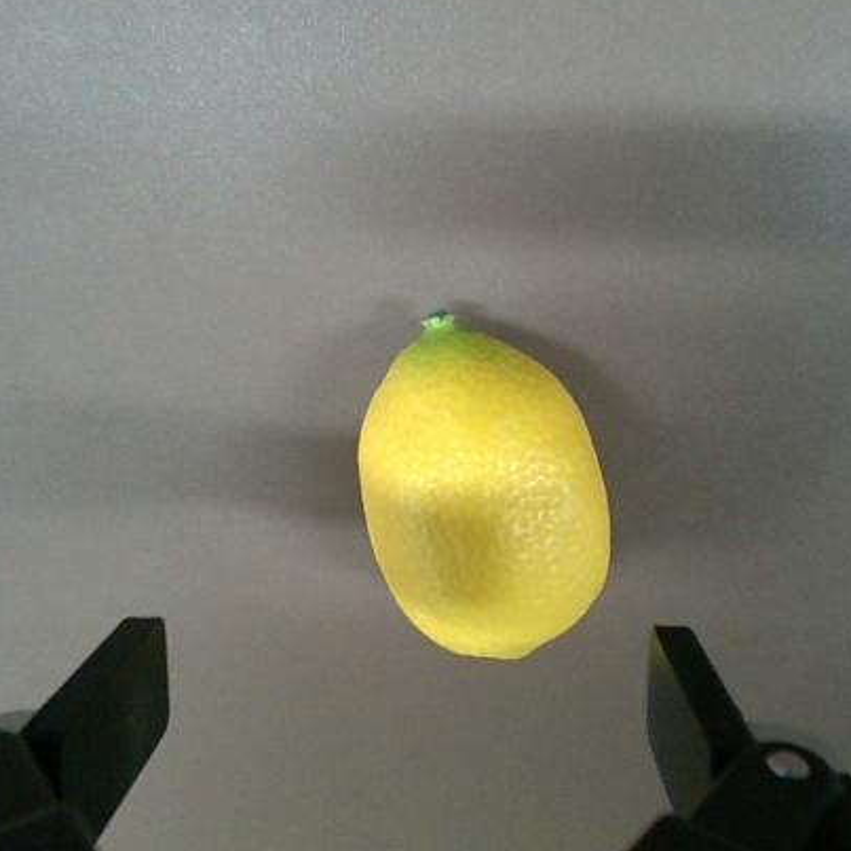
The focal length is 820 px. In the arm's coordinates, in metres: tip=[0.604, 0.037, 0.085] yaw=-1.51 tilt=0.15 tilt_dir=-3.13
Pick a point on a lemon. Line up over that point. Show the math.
Lemon: pixel (484, 493)
Going straight down, the gripper lands at: (418, 579)
Gap right in the image ≈ 0.015 m
Gap up in the image ≈ 0.022 m
Image right, in the arm's axes = (cos(yaw), sin(yaw)) = (cos(-1.51), sin(-1.51)) = (0.061, -0.998)
Image up, in the arm's axes = (-sin(yaw), cos(yaw)) = (0.998, 0.061)
Move = gap right · image right + gap up · image up = 0.015 · (0.061, -0.998) + 0.022 · (0.998, 0.061) = (0.023, -0.014) m
Goal = tip + move = (0.604, 0.037) + (0.023, -0.014) = (0.627, 0.023) m
Distance to move = √(0.023² + (-0.014)²) = 0.027 m
Lined up already (within 0.02 m)? 0.027 ≥ 0.02, so no
